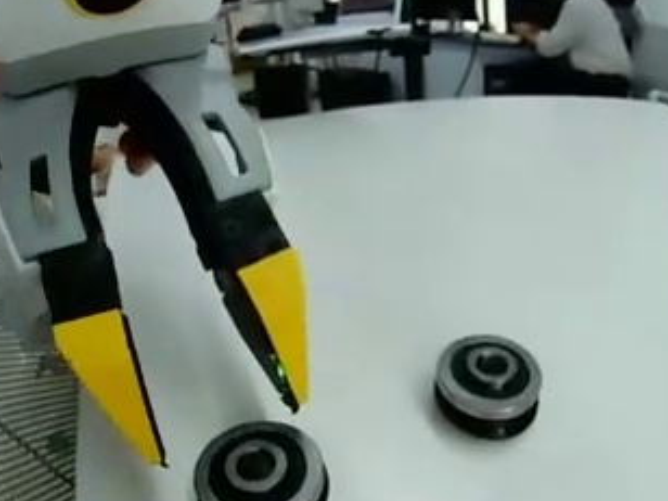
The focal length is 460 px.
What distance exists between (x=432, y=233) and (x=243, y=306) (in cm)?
18.4

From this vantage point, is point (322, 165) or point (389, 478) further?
point (322, 165)

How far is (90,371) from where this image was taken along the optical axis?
11.3 centimetres

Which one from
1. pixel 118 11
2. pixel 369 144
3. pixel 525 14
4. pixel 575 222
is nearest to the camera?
pixel 118 11

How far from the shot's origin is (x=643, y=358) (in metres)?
0.186

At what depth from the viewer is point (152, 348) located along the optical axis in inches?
8.19

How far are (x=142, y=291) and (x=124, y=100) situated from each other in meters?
0.138

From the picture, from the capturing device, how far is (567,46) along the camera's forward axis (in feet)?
5.752

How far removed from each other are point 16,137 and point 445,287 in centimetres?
21.2

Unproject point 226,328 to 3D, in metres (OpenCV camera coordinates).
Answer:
(-0.053, 0.038, 0.220)

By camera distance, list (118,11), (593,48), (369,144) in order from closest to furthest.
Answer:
(118,11), (369,144), (593,48)

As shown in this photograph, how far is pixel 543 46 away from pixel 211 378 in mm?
2188

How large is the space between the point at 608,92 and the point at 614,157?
1722 mm

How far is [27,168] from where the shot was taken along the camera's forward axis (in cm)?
11.8

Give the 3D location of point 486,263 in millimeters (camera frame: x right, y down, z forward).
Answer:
(91, 6, 263)

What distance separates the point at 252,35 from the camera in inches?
32.73

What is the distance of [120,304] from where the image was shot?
0.396 feet

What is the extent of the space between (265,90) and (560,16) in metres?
2.344

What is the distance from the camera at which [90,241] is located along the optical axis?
11.9 centimetres

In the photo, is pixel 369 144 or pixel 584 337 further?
pixel 369 144

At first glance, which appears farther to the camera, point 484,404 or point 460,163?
point 460,163

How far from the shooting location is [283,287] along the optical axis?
140 millimetres

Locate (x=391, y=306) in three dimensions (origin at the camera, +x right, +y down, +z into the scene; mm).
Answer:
(29, 28, 231)
